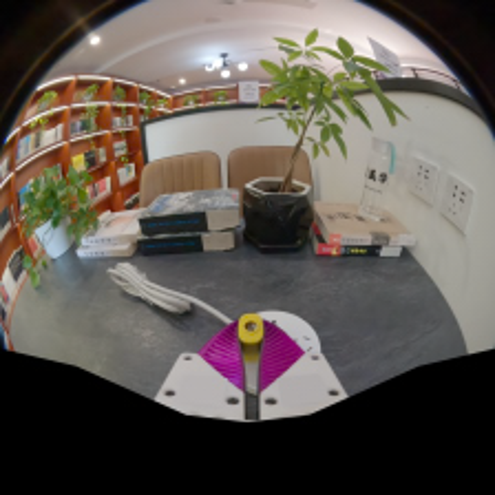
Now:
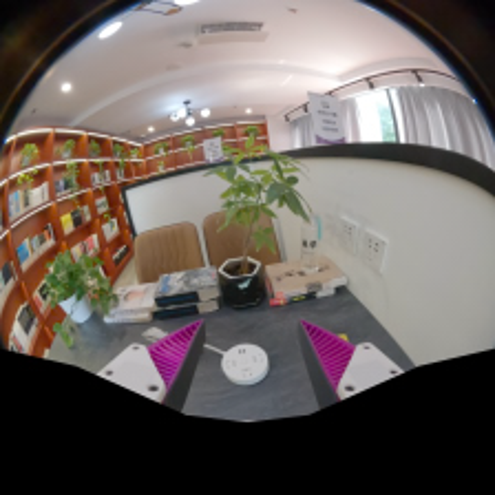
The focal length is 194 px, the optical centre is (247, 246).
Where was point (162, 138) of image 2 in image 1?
[193, 91]
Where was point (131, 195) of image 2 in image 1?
[150, 130]
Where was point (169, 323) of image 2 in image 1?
[154, 261]
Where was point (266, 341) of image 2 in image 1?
[311, 311]
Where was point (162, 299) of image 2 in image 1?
[150, 221]
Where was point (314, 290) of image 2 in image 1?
[380, 243]
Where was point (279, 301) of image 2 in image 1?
[331, 249]
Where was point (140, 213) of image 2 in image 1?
[157, 149]
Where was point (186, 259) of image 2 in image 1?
hidden
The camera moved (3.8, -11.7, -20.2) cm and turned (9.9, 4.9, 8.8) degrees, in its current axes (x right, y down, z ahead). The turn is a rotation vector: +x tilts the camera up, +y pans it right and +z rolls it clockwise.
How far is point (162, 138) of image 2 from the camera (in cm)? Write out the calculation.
Match in image 1: (193, 91)
Lens distortion: too large to triangulate
Estimated depth ≈ 394.0 cm
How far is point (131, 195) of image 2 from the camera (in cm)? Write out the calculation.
Match in image 1: (150, 130)
Lens distortion: too large to triangulate
Estimated depth ≈ 138.3 cm
